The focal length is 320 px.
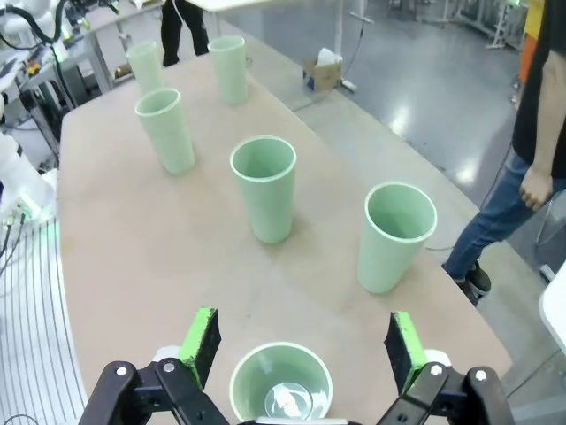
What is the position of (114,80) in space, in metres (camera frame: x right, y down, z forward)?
(-1.856, -1.586, 2.912)

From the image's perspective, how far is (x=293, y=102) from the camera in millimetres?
2447

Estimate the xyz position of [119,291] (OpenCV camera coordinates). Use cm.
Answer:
(-28.0, 11.6, 48.9)

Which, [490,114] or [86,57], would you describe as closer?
[86,57]

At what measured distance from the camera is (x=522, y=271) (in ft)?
4.585

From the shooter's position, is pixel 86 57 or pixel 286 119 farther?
pixel 86 57

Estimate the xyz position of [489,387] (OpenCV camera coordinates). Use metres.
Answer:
(0.063, 0.050, 0.073)

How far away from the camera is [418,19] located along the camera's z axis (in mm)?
3884

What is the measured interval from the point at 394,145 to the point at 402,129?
0.221 meters

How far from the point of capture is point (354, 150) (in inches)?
81.08

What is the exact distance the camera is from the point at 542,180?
0.639m

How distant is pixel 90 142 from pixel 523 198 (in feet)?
4.012

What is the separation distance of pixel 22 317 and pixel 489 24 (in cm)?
580.8

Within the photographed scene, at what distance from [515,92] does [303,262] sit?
141.27 inches

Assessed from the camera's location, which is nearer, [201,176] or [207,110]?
[201,176]

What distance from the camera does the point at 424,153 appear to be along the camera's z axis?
6.650ft

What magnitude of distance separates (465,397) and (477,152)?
247.2 cm

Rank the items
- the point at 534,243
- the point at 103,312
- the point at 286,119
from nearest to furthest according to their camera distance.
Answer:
the point at 103,312
the point at 286,119
the point at 534,243

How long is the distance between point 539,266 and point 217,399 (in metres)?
1.894

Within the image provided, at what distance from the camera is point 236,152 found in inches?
16.97

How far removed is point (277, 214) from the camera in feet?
1.525

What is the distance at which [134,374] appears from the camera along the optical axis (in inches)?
3.27

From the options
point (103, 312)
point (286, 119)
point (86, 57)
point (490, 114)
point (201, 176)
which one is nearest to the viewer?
point (103, 312)
